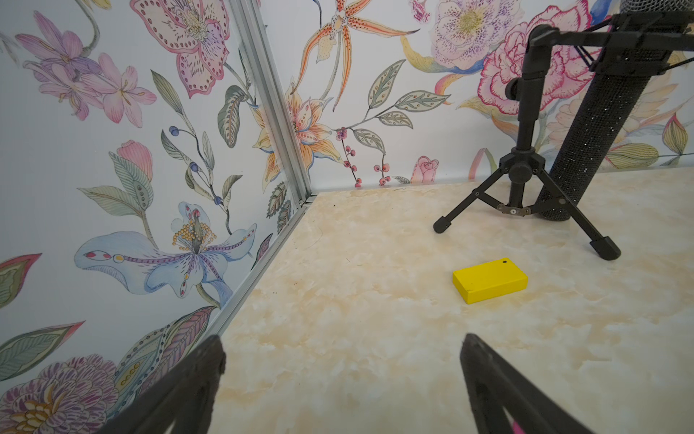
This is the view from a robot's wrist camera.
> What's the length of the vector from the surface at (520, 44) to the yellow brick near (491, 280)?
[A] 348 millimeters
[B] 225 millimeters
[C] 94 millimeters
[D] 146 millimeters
[A] 348 millimeters
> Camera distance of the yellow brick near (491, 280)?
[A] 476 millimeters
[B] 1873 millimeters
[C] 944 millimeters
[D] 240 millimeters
[D] 240 millimeters
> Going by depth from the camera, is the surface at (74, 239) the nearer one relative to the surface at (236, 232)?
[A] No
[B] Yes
[B] Yes
